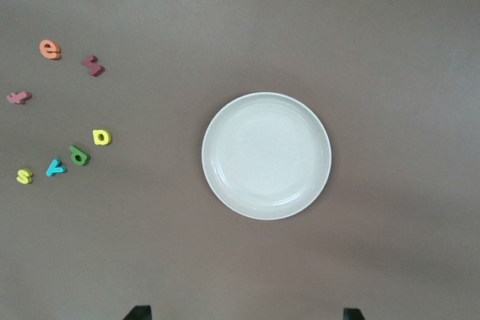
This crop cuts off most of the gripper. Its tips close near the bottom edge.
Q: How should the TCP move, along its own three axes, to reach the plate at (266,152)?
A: Right by 0.6 cm, up by 8.8 cm, forward by 36.4 cm.
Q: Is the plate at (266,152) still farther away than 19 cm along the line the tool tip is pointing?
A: Yes.
